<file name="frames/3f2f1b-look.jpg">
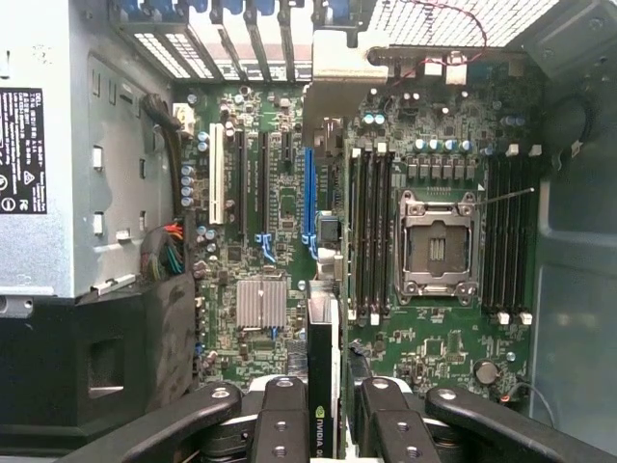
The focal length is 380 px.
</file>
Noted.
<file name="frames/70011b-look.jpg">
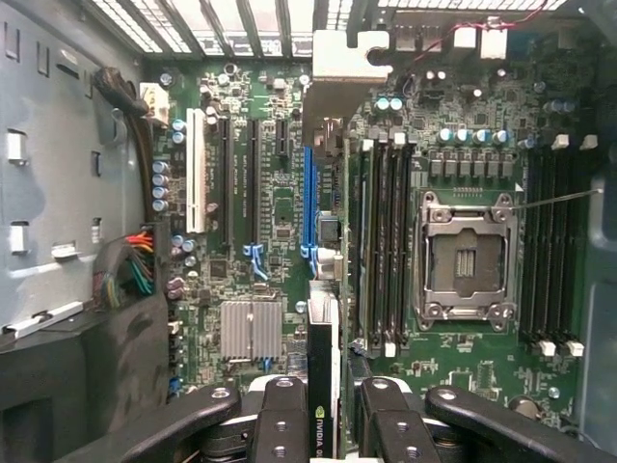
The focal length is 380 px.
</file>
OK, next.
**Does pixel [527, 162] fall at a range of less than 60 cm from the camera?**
yes

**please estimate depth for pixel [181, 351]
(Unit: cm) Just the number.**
28.5

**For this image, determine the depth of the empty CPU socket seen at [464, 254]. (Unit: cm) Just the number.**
27.9

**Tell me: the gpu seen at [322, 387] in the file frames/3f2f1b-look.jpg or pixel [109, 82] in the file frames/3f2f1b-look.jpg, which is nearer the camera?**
gpu seen at [322, 387] in the file frames/3f2f1b-look.jpg

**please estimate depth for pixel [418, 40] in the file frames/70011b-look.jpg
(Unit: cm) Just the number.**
25.8

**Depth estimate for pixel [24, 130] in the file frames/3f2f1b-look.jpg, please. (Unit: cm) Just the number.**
19.3

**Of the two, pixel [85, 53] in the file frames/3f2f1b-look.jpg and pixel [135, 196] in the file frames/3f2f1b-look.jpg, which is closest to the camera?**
pixel [85, 53] in the file frames/3f2f1b-look.jpg

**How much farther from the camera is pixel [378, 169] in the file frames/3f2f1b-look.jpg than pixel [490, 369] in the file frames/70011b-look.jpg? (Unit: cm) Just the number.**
4.7

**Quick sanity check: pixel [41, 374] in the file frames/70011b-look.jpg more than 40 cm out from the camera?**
no

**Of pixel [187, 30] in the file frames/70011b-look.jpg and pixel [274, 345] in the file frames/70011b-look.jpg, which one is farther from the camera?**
pixel [274, 345] in the file frames/70011b-look.jpg

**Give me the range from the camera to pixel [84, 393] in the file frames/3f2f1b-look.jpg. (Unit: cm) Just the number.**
20.4

